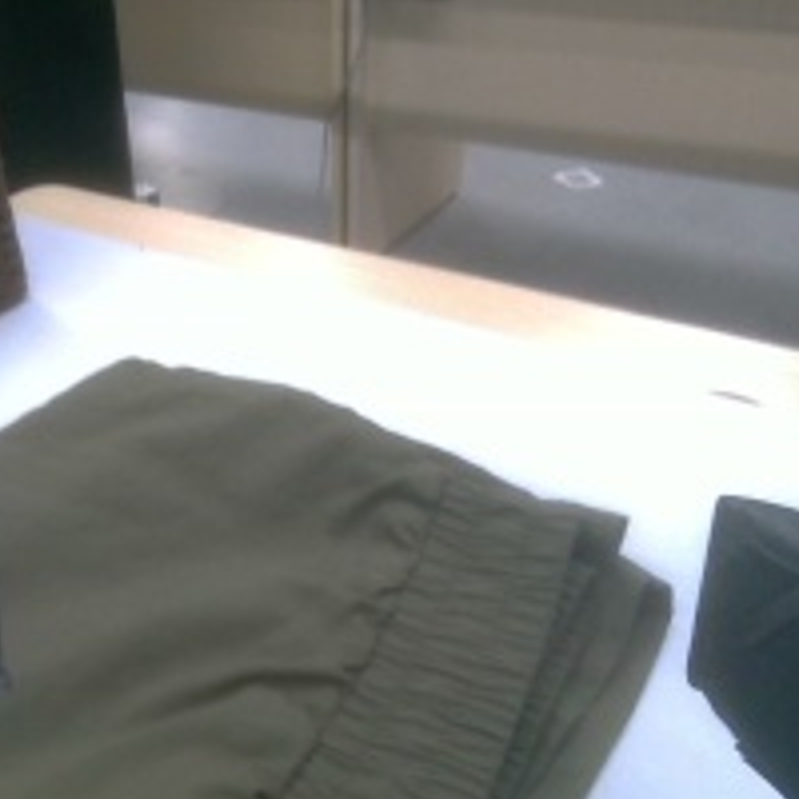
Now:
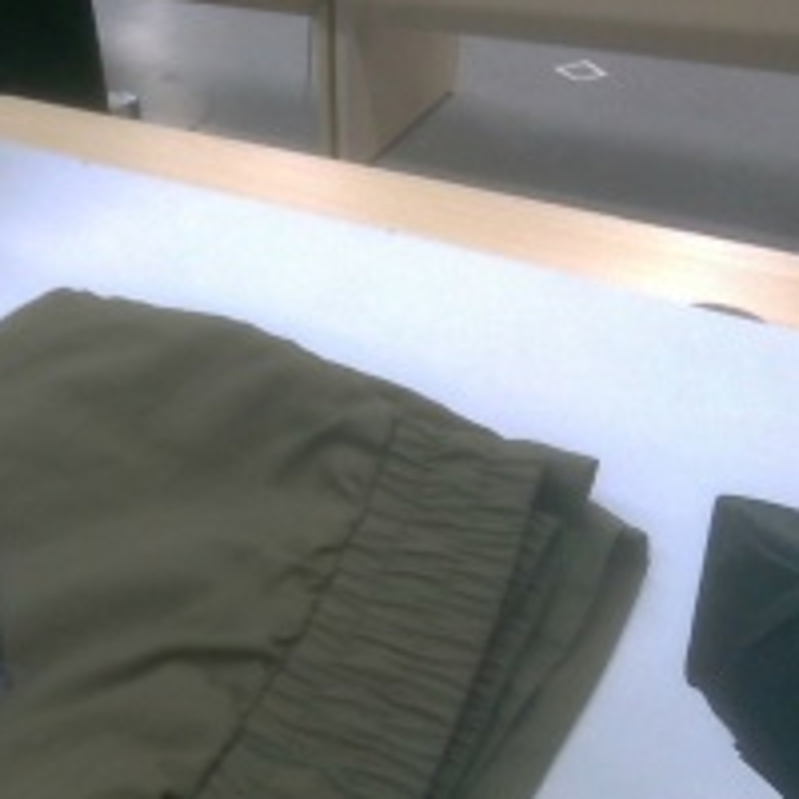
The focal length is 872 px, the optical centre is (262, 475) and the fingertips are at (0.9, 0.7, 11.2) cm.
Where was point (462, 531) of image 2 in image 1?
[508, 577]
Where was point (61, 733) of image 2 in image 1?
[153, 744]
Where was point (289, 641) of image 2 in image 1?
[357, 668]
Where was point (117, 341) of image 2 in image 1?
[189, 405]
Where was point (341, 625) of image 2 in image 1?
[403, 656]
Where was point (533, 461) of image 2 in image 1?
[569, 517]
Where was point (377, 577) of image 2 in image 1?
[433, 615]
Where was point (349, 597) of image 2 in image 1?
[409, 632]
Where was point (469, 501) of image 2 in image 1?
[514, 551]
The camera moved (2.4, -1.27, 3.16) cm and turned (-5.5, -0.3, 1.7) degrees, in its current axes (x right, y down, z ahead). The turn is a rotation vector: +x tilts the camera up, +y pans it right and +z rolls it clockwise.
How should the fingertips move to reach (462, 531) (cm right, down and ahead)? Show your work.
Same point in image 1: (508, 577)
Lens distortion: small
Without the rotation = (508, 577) rotated by (5.5, 0.3, -1.7) degrees = (513, 486)
Shift in x = 513 − 462 = 51 px
Pixels from centre = 513 − 262 = 251 px
Depth = (focal length × move right − pixels from centre × move ahead) / shift = (872 × 2.4 − 251 × 3.16) / 51 = (2092.8 − 793.16) / 51 = 1299.64 / 51 = 25.5 cm
Right of the camera = (x − centre x) × depth / focal length = (462 − 262) × 25.5 / 872 = 5.8 cm
Down from the camera = (y − centre y) × depth / focal length = (531 − 475) × 25.5 / 872 = 1.6 cm
Offset = (right, down, depth) − fingertips = (5.8, 1.6, 25.5) − (0.9, 0.7, 11.2) = (4.9, 0.9, 14.3) cm
Between the fingers? no
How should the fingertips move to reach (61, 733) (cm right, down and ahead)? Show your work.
Same point in image 1: (153, 744)
Lens distortion: small
Without the rotation = (153, 744) rotated by (5.5, 0.3, -1.7) degrees = (167, 658)
Shift in x = 167 − 61 = 106 px
Pixels from centre = 167 − 262 = -95 px
Depth = (focal length × move right − pixels from centre × move ahead) / shift = (872 × 2.4 − (-95) × 3.16) / 106 = (2092.8 − (-300.2)) / 106 = 2393 / 106 = 22.6 cm
Right of the camera = (x − centre x) × depth / focal length = (61 − 262) × 22.6 / 872 = -5.2 cm
Down from the camera = (y − centre y) × depth / focal length = (733 − 475) × 22.6 / 872 = 6.7 cm
Offset = (right, down, depth) − fingertips = (-5.2, 6.7, 22.6) − (0.9, 0.7, 11.2) = (-6.1, 6.0, 11.4) cm
Between the fingers? no
